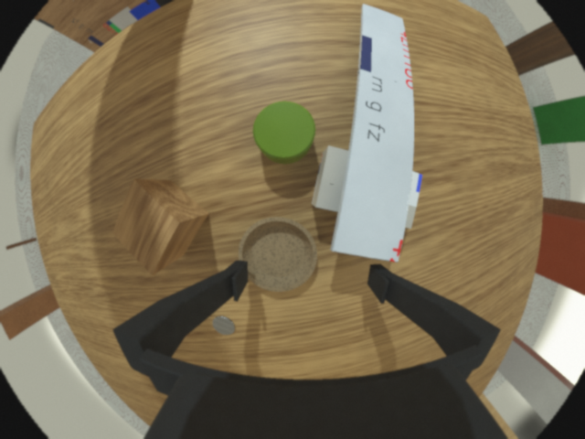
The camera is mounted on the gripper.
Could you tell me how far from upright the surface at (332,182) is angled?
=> ~90°
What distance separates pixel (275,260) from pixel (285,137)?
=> ~90 millimeters
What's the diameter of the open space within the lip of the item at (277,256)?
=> ~52 millimeters
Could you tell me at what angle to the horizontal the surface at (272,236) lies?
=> ~0°
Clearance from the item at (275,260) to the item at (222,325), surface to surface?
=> ~54 millimeters
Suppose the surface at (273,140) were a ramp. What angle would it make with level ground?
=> ~0°
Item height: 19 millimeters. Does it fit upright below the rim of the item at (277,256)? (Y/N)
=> N
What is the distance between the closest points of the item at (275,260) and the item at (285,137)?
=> ~38 millimeters
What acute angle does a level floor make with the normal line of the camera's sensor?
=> ~82°
